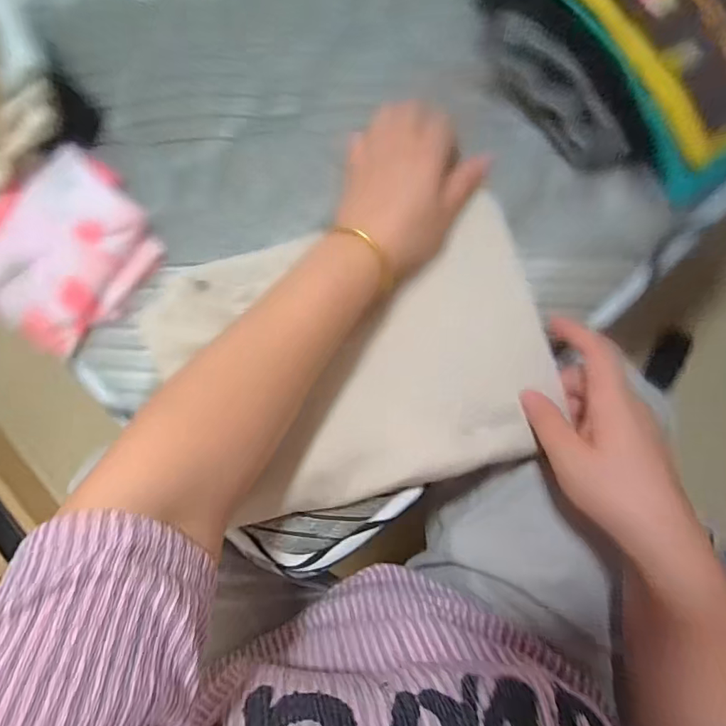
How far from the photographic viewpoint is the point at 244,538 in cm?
38.9

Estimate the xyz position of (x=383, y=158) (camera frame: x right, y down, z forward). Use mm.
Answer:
(12, -155, 372)

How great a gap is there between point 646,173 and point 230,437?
0.387m

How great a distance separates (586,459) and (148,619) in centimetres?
27.9

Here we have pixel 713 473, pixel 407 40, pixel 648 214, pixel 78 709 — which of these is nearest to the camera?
pixel 78 709

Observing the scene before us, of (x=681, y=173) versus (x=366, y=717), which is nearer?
(x=366, y=717)

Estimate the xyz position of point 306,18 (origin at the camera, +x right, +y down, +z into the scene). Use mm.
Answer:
(-59, -329, 470)

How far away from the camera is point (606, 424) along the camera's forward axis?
1.048 ft

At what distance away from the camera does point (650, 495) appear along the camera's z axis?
0.970ft

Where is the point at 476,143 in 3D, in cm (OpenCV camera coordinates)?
(9.7, -19.2, 43.8)

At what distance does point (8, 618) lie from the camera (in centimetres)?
17.7

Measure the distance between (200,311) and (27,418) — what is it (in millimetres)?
1192

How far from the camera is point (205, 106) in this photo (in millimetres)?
455

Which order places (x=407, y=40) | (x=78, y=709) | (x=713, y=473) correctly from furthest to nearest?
1. (x=713, y=473)
2. (x=407, y=40)
3. (x=78, y=709)

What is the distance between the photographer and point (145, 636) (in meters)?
0.194

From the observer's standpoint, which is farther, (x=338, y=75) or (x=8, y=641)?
(x=338, y=75)

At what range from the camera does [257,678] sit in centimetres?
27.3

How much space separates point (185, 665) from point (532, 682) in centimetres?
19.9

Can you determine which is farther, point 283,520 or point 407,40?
point 407,40

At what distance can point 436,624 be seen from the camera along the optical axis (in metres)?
0.345

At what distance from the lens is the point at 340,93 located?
458mm

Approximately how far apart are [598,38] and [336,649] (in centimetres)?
50.9

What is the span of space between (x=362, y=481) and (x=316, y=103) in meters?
0.357
